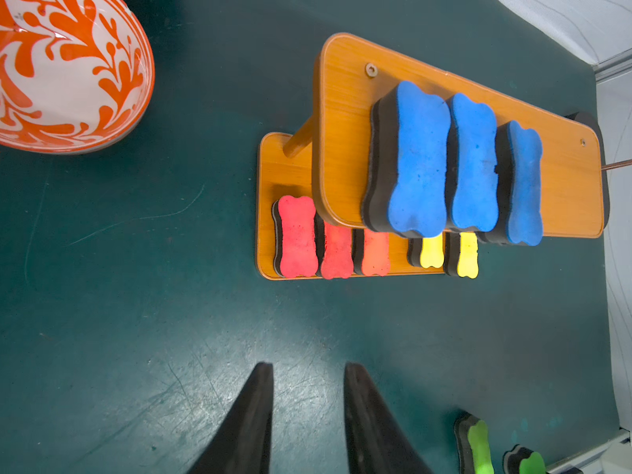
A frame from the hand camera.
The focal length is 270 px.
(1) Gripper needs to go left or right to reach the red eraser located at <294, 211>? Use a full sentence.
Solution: From the hand's current position, the red eraser located at <294, 211> is to the left.
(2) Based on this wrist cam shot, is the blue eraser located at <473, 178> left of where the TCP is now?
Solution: no
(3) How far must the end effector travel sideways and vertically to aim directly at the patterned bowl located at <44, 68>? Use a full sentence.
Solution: The alignment correction needed for the patterned bowl in the tool frame is 7.3 inches left and 3.9 inches up.
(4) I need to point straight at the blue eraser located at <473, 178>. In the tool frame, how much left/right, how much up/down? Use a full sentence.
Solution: To line the gripper up with the blue eraser located at <473, 178> in its own frame, it should move 3.5 inches right and 1.8 inches up.
